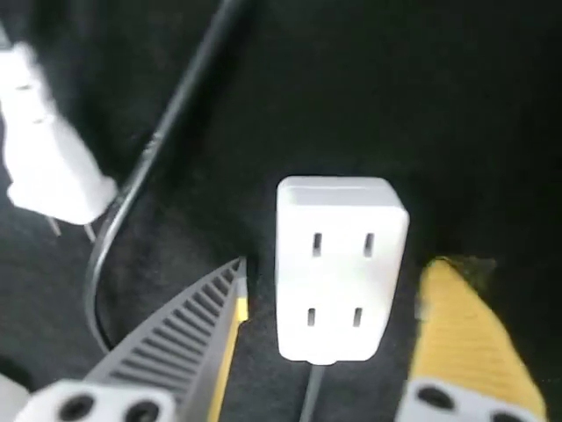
Lengthwise, the white two-slot outlet at 342,226 comes in at around 2.0 inches.
The estimated width of the white two-slot outlet at 342,226 is 1.2 inches.
From the lens, the white two-slot outlet at 342,226 is about 3.7 inches away.
